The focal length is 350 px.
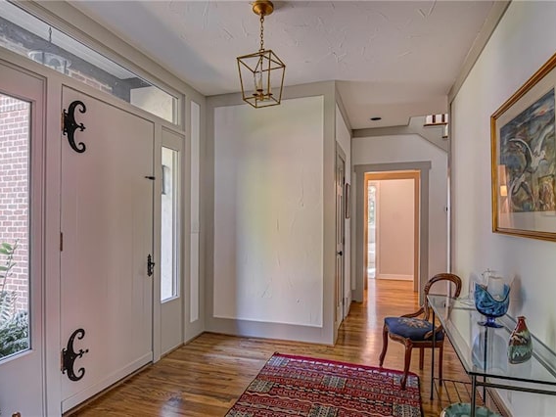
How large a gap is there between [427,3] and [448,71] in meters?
1.26

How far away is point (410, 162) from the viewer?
560 cm

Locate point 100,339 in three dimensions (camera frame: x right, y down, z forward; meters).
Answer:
(-1.33, 0.98, 2.57)

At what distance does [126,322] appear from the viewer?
284 centimetres

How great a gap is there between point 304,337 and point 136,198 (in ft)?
7.27

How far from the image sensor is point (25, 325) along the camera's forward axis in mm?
2044

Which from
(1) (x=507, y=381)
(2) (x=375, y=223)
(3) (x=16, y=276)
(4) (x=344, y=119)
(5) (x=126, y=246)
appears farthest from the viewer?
(2) (x=375, y=223)

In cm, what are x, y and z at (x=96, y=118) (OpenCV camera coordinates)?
(-133, -65, 250)

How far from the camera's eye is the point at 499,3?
216 centimetres

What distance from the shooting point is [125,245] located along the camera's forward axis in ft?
9.21

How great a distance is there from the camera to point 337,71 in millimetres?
3346

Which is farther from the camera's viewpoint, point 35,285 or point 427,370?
point 427,370

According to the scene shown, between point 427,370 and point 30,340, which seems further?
point 427,370

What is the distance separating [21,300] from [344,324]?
136 inches

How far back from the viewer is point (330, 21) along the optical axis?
2.44 metres

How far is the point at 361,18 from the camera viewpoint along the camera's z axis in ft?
7.89

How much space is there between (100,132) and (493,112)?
2.73 metres

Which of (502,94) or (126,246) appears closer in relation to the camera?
(502,94)

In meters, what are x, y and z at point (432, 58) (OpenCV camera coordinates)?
(1.34, -1.30, 3.03)

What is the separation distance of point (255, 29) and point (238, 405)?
270cm

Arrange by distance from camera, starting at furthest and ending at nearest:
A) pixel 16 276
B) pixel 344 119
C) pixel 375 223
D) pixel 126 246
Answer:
pixel 375 223 → pixel 344 119 → pixel 126 246 → pixel 16 276

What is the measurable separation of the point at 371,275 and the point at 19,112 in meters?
7.12

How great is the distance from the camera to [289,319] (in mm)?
3760
